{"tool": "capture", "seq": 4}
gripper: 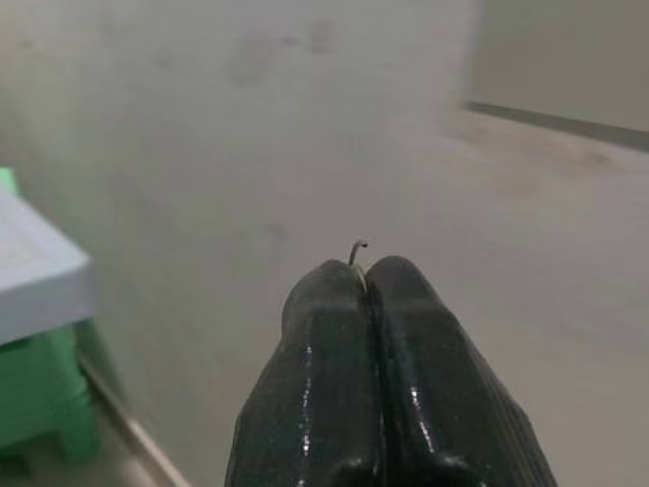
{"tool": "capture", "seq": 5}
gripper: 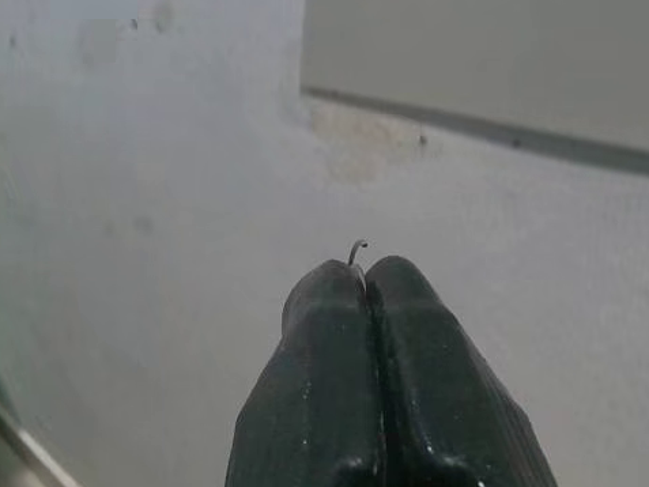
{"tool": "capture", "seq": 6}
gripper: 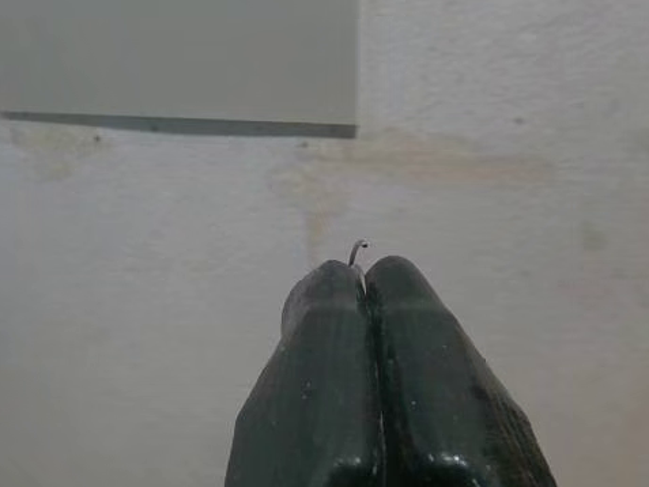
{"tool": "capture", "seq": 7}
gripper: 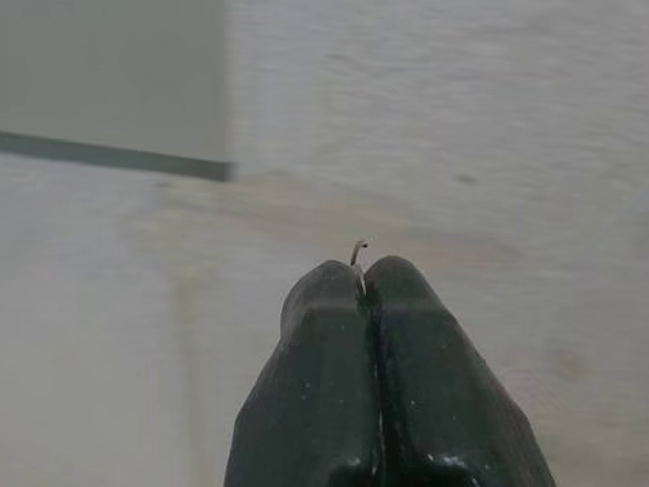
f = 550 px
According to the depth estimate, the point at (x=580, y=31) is 17 cm from the camera.
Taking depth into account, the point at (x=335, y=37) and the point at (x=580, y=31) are 8 cm apart.
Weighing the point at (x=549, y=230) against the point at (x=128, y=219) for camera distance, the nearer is the point at (x=549, y=230).
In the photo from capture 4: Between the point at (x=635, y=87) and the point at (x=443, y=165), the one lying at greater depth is the point at (x=443, y=165).
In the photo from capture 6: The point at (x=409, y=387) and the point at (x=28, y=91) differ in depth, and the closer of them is the point at (x=409, y=387).
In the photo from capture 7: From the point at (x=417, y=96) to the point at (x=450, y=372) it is 14 cm.
